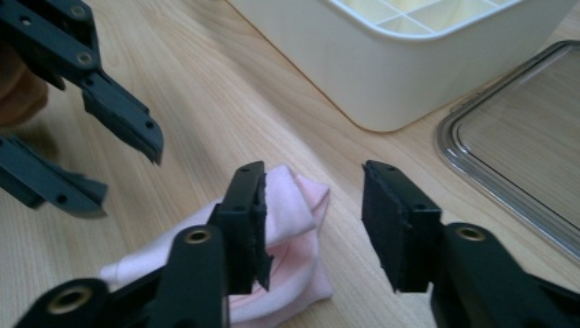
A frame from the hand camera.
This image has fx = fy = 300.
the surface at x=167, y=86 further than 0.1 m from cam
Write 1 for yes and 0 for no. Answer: 1
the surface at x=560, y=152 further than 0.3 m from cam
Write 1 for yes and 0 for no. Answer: 0
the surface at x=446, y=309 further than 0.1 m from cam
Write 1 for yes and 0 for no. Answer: 0
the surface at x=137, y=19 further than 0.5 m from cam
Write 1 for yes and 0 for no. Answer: 0
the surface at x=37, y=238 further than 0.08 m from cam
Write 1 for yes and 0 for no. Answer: 1
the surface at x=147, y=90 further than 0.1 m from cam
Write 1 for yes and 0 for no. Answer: 1
